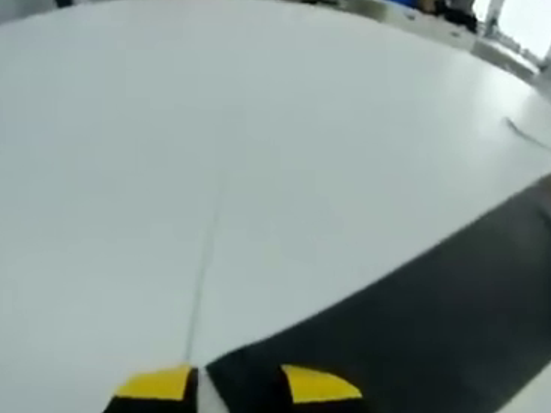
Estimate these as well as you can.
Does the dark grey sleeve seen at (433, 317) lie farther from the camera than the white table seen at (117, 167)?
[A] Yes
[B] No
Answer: [B] No
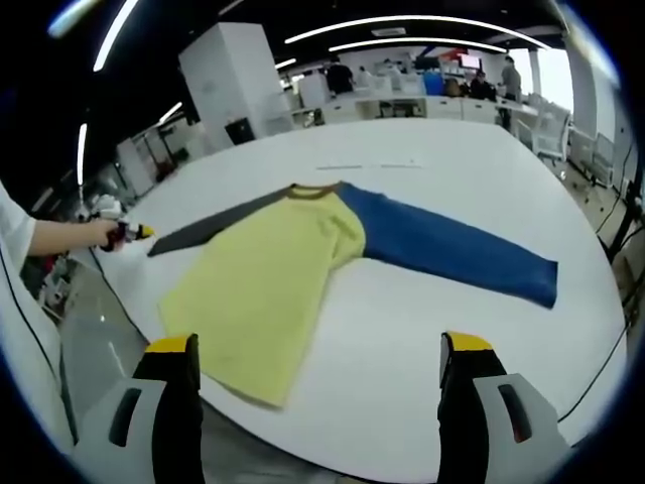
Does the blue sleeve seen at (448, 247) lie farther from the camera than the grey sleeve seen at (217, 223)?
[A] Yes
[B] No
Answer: [B] No
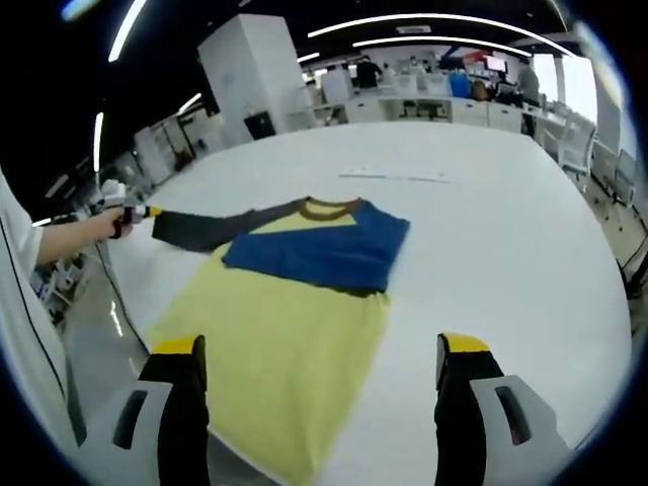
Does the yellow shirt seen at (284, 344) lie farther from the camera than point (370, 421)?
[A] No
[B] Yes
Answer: [B] Yes
